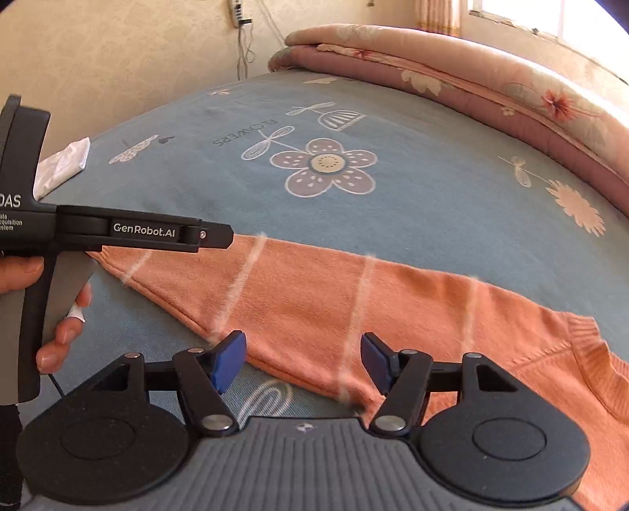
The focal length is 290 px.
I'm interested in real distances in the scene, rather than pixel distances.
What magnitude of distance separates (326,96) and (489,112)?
42.4cm

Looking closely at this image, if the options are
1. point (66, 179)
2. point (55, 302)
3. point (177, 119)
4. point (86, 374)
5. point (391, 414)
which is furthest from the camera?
point (177, 119)

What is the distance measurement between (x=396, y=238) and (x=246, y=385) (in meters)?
0.22

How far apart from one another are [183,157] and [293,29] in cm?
157.2

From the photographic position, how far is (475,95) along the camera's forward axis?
0.56 m

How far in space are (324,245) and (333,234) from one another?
0.02 meters

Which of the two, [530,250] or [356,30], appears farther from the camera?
[356,30]

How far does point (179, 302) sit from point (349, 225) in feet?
0.67

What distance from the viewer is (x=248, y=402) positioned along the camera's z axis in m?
0.21

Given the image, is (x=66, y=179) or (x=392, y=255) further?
(x=66, y=179)

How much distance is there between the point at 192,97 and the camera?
792mm

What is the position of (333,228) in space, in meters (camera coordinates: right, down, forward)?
(0.033, -0.047, 0.332)

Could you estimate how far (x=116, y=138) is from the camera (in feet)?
2.09

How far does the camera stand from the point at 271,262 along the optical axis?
0.29m

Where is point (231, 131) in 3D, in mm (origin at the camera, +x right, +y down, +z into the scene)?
(-150, -283, 538)

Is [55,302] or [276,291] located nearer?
[55,302]

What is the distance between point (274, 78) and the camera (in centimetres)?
87.3

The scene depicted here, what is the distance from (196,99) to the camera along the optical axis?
0.76 meters

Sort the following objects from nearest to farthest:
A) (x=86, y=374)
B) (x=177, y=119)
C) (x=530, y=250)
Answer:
1. (x=86, y=374)
2. (x=530, y=250)
3. (x=177, y=119)

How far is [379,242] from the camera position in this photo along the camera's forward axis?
1.028ft

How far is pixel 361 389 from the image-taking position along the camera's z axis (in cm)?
20.4

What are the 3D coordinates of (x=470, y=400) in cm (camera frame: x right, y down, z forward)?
(4.2, 3.3, 6.0)

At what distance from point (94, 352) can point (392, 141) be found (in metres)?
0.55
